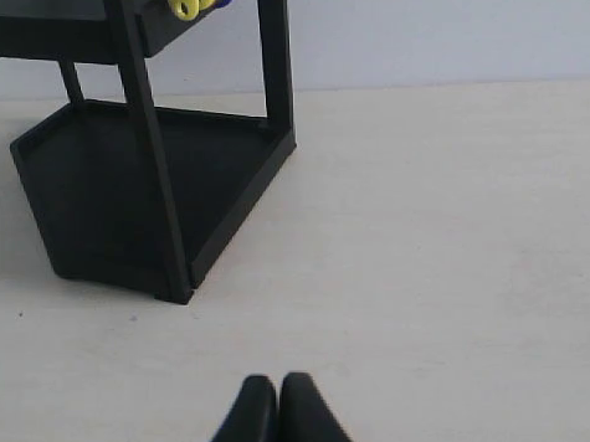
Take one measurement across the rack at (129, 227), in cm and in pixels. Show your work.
Real size ~ 24.5 cm
Edges: (14, 142), (295, 142)
Size in the image = 295 - 14 = 281 px
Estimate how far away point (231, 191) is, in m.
0.47
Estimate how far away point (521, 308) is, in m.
0.37
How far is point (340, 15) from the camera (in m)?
0.62
